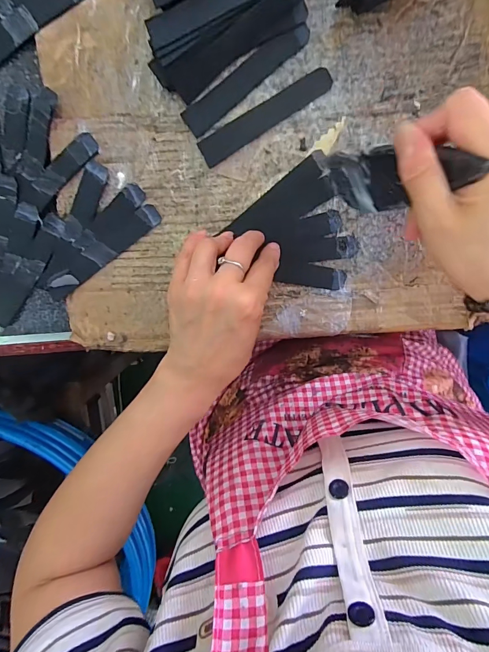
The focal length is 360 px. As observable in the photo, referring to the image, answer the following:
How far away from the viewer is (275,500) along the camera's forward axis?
0.783ft

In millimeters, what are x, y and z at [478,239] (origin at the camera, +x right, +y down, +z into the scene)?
(131, -49, 200)

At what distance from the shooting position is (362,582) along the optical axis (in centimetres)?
19.1

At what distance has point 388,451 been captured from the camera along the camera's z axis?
9.45 inches

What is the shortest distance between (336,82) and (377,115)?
0.137ft

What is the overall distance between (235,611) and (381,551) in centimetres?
8.7

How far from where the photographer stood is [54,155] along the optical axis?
0.297 metres

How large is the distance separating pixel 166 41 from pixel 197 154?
0.257ft

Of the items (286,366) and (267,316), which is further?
(286,366)

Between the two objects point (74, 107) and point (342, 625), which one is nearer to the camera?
point (342, 625)

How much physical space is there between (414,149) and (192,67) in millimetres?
182

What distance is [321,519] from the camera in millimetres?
217

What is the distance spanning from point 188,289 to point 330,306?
0.135 meters

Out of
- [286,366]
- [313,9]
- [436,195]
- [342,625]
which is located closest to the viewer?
[342,625]

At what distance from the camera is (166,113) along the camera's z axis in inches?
11.61

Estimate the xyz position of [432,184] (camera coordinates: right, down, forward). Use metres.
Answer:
(0.109, -0.082, 0.207)

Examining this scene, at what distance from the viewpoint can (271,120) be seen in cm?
29.4

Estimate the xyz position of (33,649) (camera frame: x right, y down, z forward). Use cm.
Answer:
(-13.1, 20.2, 22.2)

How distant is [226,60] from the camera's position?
28.3 cm

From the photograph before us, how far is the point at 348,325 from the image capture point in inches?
12.59

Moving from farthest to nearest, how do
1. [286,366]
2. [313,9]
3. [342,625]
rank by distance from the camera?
[286,366], [313,9], [342,625]

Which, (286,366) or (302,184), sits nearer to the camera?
(302,184)

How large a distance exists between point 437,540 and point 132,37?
411 millimetres
